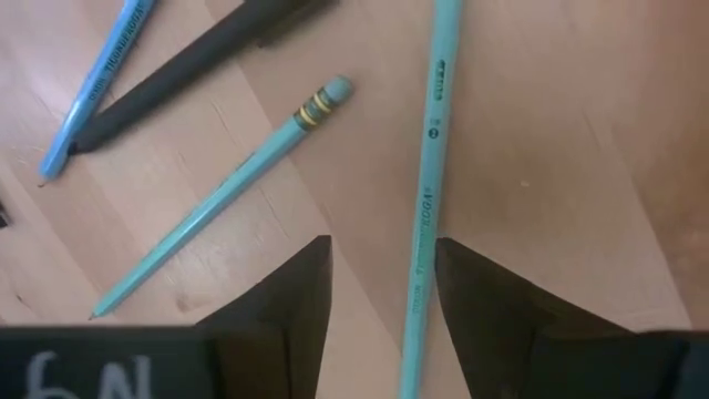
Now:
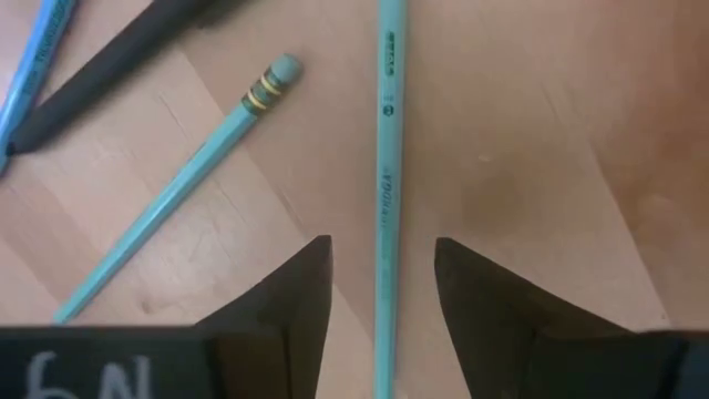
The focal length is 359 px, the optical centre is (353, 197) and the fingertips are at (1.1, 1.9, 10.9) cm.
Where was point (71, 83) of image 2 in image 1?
[133, 93]
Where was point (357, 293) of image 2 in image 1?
[387, 303]
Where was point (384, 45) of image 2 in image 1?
[435, 73]
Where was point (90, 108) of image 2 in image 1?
[148, 115]
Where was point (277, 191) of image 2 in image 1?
[318, 201]
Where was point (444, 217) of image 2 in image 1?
[478, 229]
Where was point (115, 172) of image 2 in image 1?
[165, 176]
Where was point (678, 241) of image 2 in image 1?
out of view
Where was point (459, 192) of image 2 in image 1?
[496, 211]
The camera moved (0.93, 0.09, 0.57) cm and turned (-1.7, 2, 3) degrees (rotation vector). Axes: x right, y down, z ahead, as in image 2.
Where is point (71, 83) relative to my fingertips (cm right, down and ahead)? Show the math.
Match in image 1: (133, 93)
Lens distortion: small
With the camera's turn undone = (133, 93) rotated by (1.7, -2, -3) degrees = (108, 91)
Disparity in x = 108 - 71 = 37 px
Pixels from centre = 108 - 353 = -245 px
Depth = (focal length * move right - pixels from centre * move ahead) / disparity = (359 * 0.93 - (-245) * 0.57) / 37 = (333.87 - (-139.65)) / 37 = 473.52 / 37 = 12.8 cm
Right of the camera = (x - centre x) * depth / focal length = (71 - 353) * 12.8 / 359 = -10.1 cm
Down from the camera = (y - centre y) * depth / focal length = (83 - 197) * 12.8 / 359 = -4.1 cm
Offset = (right, down, depth) - fingertips = (-10.1, -4.1, 12.8) - (1.1, 1.9, 10.9) = (-11.2, -6.0, 1.9) cm
Between the fingers? no
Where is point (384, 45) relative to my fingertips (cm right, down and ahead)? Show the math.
Match in image 1: (435, 73)
Lens distortion: small
With the camera's turn undone = (435, 73) rotated by (1.7, -2, -3) degrees = (416, 58)
Disparity in x = 416 - 384 = 32 px
Pixels from centre = 416 - 353 = 63 px
Depth = (focal length * move right - pixels from centre * move ahead) / disparity = (359 * 0.93 - 63 * 0.57) / 32 = (333.87 - 35.91) / 32 = 297.96 / 32 = 9.3 cm
Right of the camera = (x - centre x) * depth / focal length = (384 - 353) * 9.3 / 359 = 0.8 cm
Down from the camera = (y - centre y) * depth / focal length = (45 - 197) * 9.3 / 359 = -3.9 cm
Offset = (right, down, depth) - fingertips = (0.8, -3.9, 9.3) - (1.1, 1.9, 10.9) = (-0.3, -5.8, -1.6) cm
Between the fingers? no
